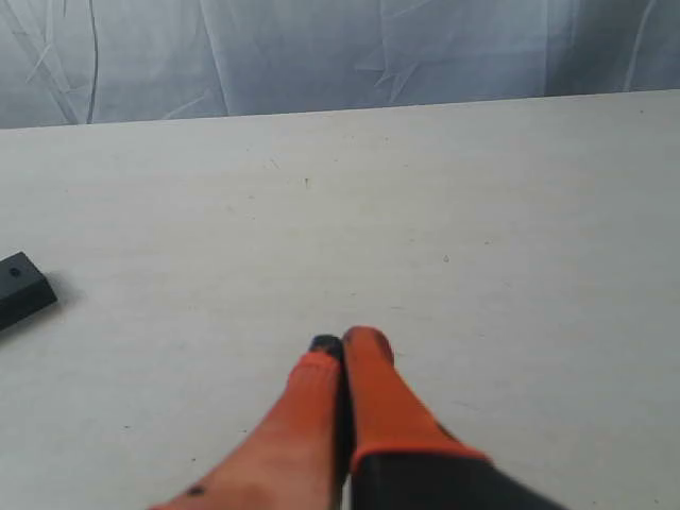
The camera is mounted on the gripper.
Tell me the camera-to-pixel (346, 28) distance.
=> ~716 mm.
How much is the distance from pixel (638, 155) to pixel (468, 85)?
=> ~290 mm.
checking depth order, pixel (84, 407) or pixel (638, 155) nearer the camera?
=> Pixel (84, 407).
